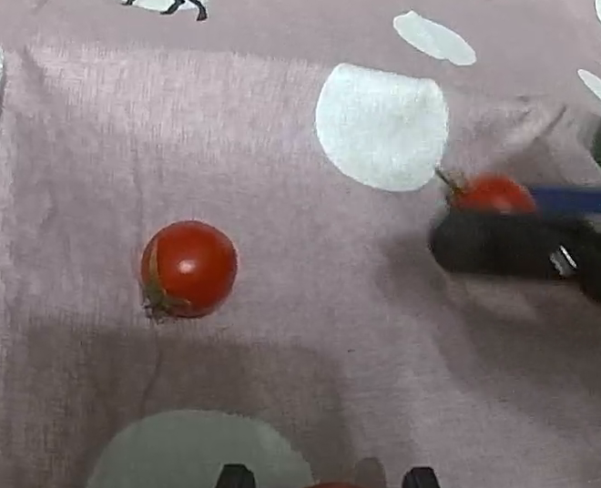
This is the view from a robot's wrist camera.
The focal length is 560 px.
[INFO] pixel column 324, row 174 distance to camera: 23 cm
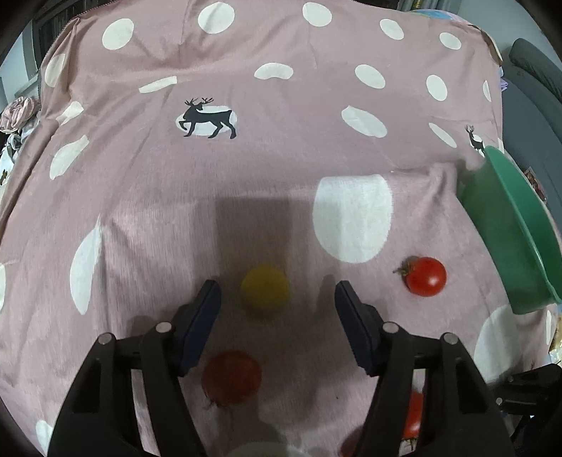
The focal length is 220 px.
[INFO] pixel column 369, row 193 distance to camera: 14 cm
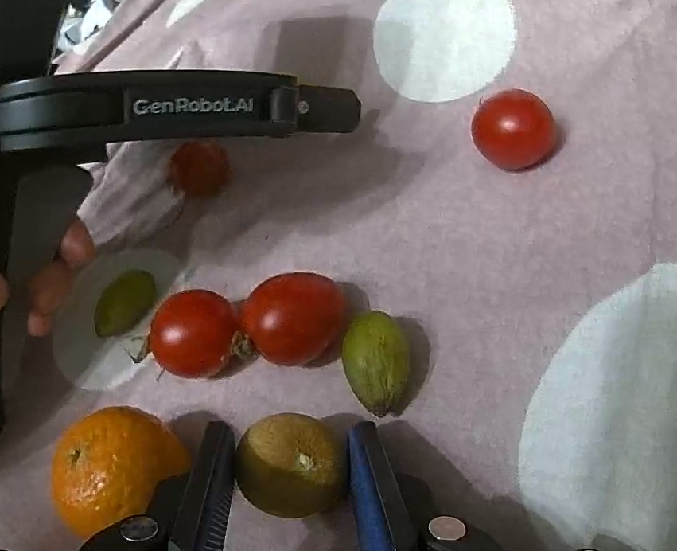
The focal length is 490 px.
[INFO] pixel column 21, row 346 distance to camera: 15 cm
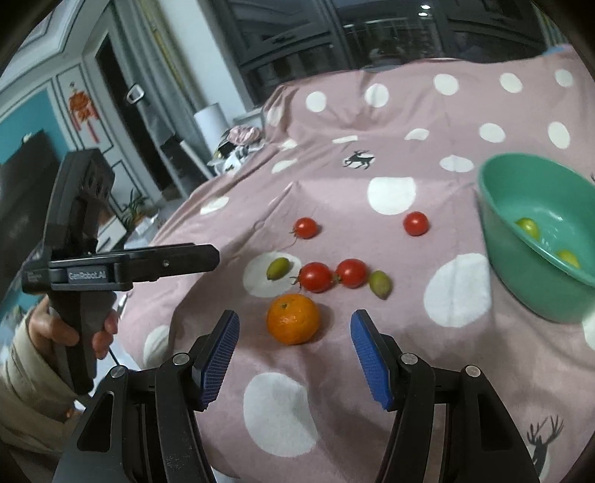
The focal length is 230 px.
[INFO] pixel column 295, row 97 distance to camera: 64 cm
